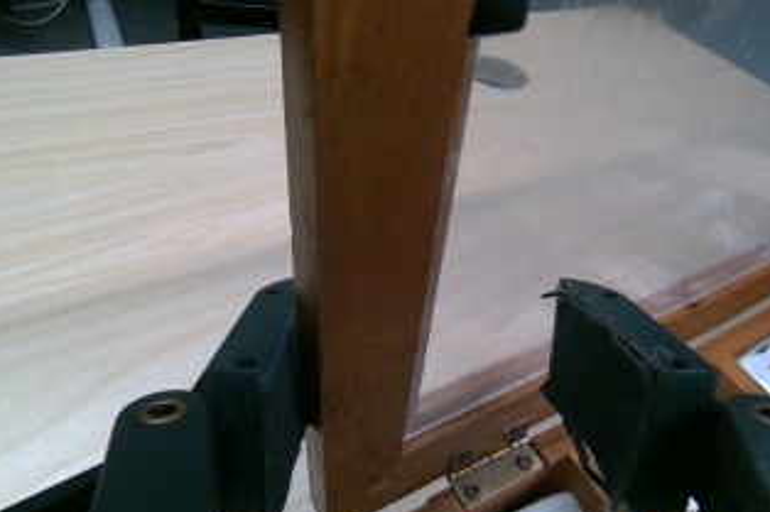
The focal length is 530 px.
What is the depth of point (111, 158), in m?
0.25
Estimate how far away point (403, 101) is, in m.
0.06
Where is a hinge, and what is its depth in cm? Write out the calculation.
Location: (501, 461)
Endpoints: (482, 446), (505, 489)
Size in pixels = √((505 − 482)² + (489 − 446)²) = 49 px
Real size ≈ 1.1 cm
Depth = focal length × real size ÷ size in pixels = 530 × 1.1 ÷ 49 = 11.9 cm
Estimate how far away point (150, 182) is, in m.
0.25
